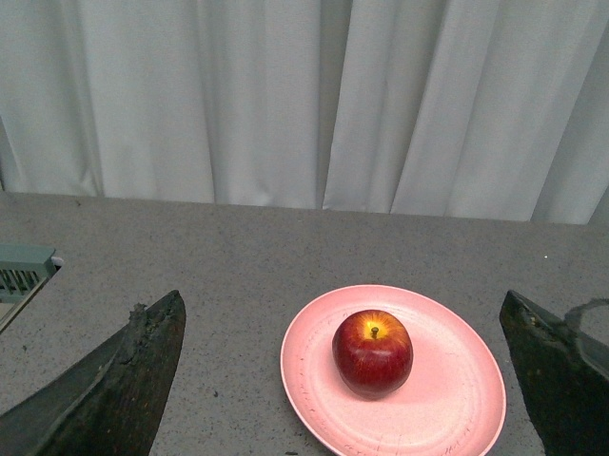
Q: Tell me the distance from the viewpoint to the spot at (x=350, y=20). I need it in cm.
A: 52.7cm.
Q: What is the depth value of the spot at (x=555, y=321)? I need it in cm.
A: 8.4cm.
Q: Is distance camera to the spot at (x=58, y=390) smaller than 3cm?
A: No.
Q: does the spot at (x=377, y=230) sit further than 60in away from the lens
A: No.
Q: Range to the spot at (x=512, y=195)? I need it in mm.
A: 690mm.
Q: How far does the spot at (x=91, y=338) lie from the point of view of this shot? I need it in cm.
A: 43.5cm.
